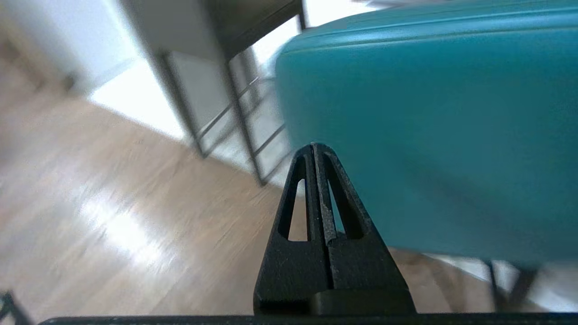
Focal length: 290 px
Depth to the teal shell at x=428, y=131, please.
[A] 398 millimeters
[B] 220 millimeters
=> [B] 220 millimeters
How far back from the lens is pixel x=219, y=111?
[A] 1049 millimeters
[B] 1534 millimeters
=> [B] 1534 millimeters
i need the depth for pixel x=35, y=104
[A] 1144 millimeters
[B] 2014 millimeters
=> [B] 2014 millimeters
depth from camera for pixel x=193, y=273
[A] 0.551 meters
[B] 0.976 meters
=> [B] 0.976 meters
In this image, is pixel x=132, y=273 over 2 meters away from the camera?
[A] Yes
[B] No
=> [B] No
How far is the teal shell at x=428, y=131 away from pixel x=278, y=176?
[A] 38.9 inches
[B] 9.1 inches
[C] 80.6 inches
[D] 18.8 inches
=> [A] 38.9 inches
